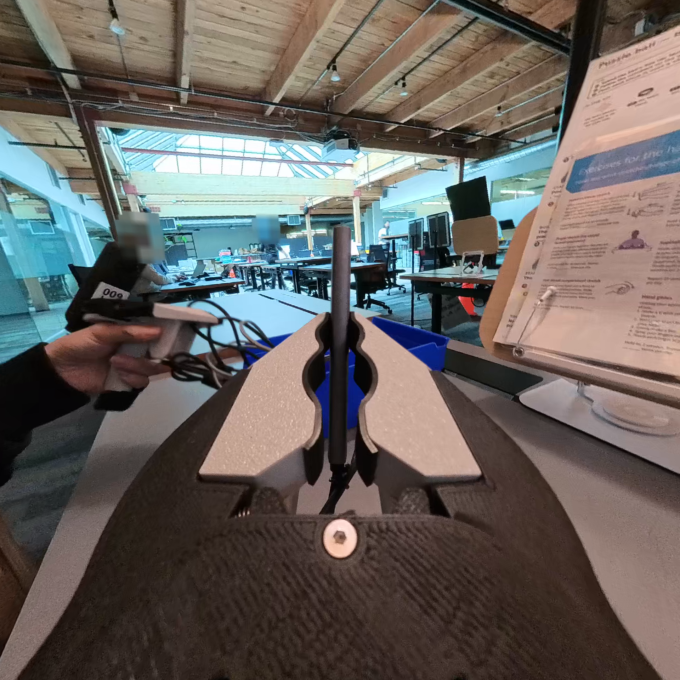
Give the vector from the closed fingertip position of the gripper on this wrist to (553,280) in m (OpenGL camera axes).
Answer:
(0.276, 0.063, -0.218)

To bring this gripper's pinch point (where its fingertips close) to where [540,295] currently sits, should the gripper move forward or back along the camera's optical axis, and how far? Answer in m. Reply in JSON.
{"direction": "forward", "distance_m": 0.224}

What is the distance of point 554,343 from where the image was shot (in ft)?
1.126

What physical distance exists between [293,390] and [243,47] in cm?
520.2

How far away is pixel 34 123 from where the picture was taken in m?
4.498

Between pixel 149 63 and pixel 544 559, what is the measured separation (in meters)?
5.709

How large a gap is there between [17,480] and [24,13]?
3940 millimetres

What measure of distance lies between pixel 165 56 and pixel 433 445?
549.3cm

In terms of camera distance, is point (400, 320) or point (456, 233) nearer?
point (456, 233)

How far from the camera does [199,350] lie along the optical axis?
2.363ft

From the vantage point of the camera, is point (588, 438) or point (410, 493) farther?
point (588, 438)

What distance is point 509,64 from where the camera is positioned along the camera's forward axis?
435.7 centimetres

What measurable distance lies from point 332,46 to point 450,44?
158.4cm

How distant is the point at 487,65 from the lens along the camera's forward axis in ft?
12.943

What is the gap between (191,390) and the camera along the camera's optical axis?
22.67 inches

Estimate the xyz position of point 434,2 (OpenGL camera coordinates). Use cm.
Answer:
(102.2, 367.0, -310.1)

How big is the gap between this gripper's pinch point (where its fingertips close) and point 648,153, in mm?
443

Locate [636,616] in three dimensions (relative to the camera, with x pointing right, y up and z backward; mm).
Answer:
(198, -185, -190)

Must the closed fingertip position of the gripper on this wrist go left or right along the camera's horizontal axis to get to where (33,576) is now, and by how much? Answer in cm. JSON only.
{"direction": "left", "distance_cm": 77.1}

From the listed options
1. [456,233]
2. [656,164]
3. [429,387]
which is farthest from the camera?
[456,233]

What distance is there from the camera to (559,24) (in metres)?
3.221

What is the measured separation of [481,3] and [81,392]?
4270mm

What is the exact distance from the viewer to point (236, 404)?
81mm

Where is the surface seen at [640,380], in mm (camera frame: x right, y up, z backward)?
(288, -39, -273)

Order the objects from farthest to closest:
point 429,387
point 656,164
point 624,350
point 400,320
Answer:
1. point 400,320
2. point 656,164
3. point 624,350
4. point 429,387

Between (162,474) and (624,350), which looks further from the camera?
(624,350)

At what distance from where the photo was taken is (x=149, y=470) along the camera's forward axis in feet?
0.210
